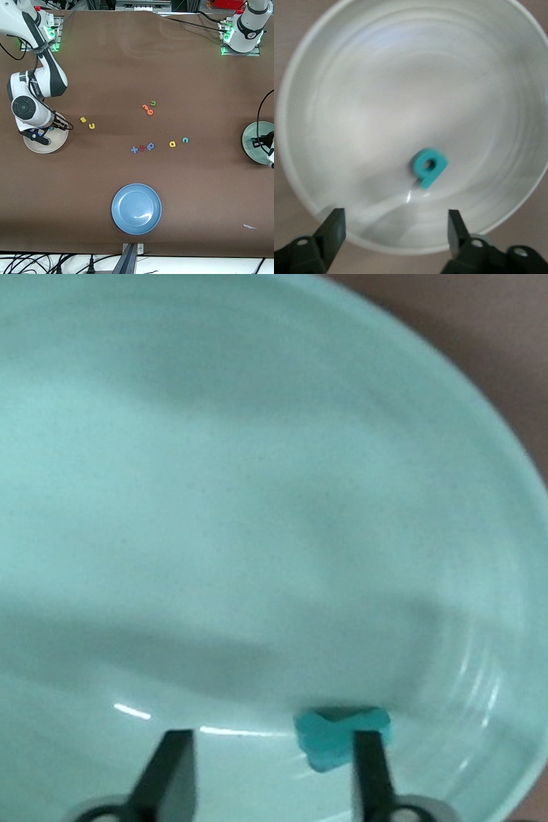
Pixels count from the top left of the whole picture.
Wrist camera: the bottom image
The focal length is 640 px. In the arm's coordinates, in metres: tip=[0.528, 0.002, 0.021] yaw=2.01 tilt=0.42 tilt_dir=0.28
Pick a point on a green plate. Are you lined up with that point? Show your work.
Green plate: at (108, 450)
Spot straight below the gripper: (281, 698)
Error right in the image ≈ -0.039 m
Error up in the image ≈ 0.076 m
Image right, in the arm's axes = (cos(yaw), sin(yaw)) = (cos(2.01), sin(2.01)) = (-0.425, 0.905)
Image up, in the arm's axes = (-sin(yaw), cos(yaw)) = (-0.905, -0.425)
Move = error right × image right + error up × image up = -0.039 × (-0.425, 0.905) + 0.076 × (-0.905, -0.425) = (-0.052, -0.068) m
Target = tip + move = (0.528, 0.002) + (-0.052, -0.068) = (0.476, -0.066) m
Length of the move = √((-0.052)² + (-0.068)²) = 0.086 m
Lined up (within 0.02 m)? 0.086 ≥ 0.02, so no
